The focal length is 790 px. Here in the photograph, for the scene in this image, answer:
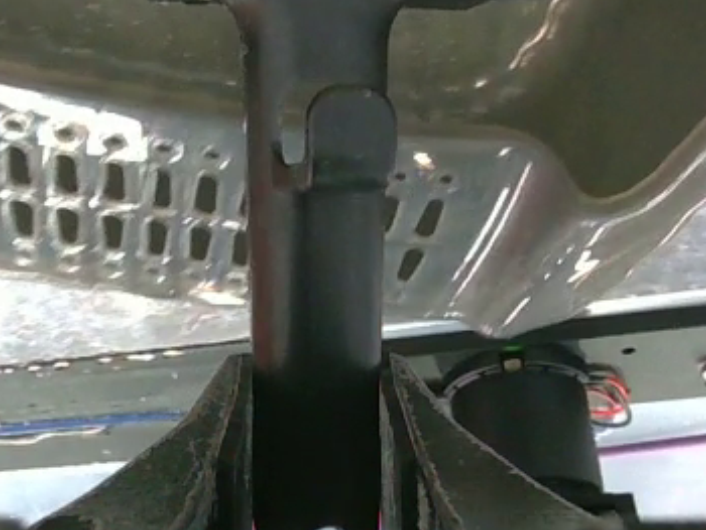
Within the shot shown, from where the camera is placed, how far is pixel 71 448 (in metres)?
0.455

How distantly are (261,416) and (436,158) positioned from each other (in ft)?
0.230

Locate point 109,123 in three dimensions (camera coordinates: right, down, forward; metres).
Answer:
(-0.050, -0.029, 0.159)

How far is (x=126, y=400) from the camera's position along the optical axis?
410 mm

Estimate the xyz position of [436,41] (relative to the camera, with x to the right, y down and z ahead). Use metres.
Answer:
(0.023, -0.062, 0.221)

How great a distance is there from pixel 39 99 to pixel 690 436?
0.402m

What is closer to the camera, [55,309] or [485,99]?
[485,99]

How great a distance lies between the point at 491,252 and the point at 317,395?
7.1 centimetres

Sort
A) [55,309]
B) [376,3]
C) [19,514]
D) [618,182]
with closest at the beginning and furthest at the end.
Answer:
1. [376,3]
2. [618,182]
3. [55,309]
4. [19,514]

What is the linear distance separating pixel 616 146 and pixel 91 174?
0.371 feet

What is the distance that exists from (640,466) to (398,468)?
0.426 m

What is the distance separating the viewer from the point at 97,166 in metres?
0.167

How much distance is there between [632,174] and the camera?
16.0 cm

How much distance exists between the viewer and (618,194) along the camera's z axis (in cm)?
16.0

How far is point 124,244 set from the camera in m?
0.184

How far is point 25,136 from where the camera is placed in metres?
0.161

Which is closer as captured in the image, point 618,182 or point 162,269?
point 618,182

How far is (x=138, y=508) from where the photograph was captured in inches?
3.12

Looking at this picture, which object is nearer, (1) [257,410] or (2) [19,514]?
(1) [257,410]

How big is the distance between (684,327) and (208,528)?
11.87 inches

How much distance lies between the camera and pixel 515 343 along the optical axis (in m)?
0.349

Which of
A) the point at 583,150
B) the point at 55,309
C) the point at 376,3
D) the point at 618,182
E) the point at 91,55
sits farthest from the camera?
the point at 55,309

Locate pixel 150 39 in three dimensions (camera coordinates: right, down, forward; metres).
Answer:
(-0.057, -0.064, 0.221)
